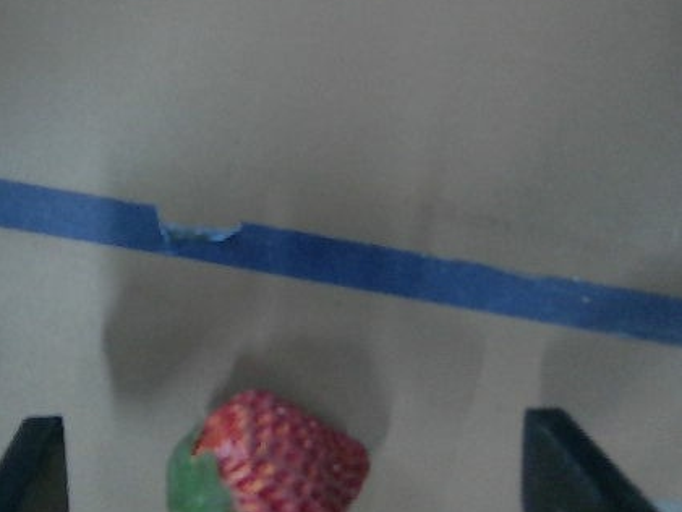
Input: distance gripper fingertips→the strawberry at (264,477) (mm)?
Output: ~30mm.
